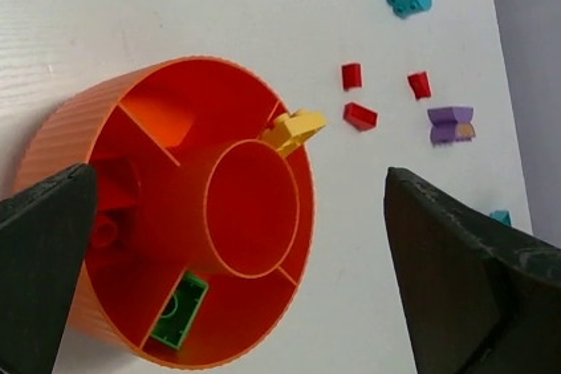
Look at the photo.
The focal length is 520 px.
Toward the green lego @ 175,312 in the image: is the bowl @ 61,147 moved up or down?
Down
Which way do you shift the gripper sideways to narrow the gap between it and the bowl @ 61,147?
Left
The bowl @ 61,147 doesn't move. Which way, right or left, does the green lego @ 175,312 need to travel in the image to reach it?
Left
